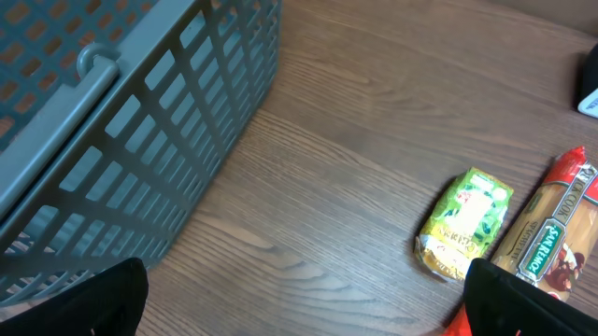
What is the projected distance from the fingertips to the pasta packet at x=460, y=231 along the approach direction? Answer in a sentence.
The along-axis distance from the fingertips to the pasta packet at x=460, y=231 works out to 208mm.

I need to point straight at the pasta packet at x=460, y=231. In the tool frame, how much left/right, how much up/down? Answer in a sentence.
In the gripper frame, pointing the fingers straight at the pasta packet at x=460, y=231 calls for a shift of 183mm to the right and 145mm down.

